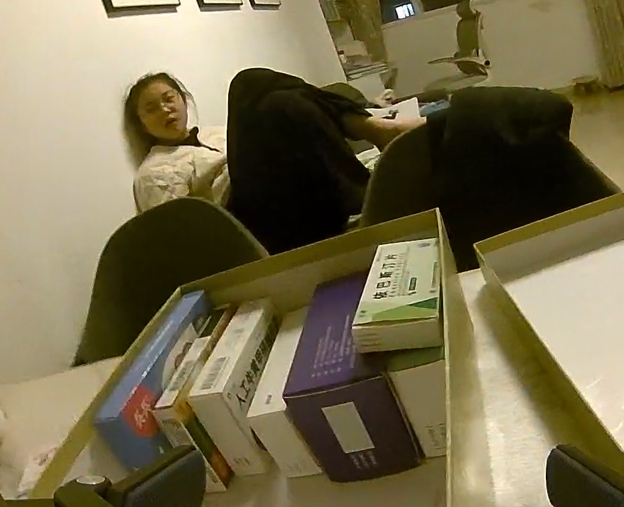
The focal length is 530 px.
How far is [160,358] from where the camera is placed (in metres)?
0.38

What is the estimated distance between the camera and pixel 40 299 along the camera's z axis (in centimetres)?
107.7

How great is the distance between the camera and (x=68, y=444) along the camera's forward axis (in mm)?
300

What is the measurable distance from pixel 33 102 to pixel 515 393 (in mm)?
1271

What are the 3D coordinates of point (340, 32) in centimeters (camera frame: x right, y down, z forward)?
(18.7, -176.9, 397.4)

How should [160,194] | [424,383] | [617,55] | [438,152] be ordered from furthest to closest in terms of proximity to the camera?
1. [617,55]
2. [160,194]
3. [438,152]
4. [424,383]

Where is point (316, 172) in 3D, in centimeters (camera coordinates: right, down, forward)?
(0.9, -18.6, 121.6)

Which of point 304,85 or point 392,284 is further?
point 304,85

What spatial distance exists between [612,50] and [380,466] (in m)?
4.67

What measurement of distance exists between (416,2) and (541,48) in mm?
1130

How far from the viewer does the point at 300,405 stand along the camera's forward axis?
31.2cm

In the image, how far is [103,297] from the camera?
3.698ft

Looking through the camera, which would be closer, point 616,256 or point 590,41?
point 616,256

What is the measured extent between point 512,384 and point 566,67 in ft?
14.62

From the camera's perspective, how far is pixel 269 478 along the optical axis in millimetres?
369

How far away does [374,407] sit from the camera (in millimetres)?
304

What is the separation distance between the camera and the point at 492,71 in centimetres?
403.2

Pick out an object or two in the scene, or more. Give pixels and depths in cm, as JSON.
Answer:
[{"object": "seated person", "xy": [173, 145], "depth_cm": 153.1}, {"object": "blue pack", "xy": [144, 392], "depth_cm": 35.1}, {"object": "purple pack", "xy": [349, 392], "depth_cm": 30.2}]
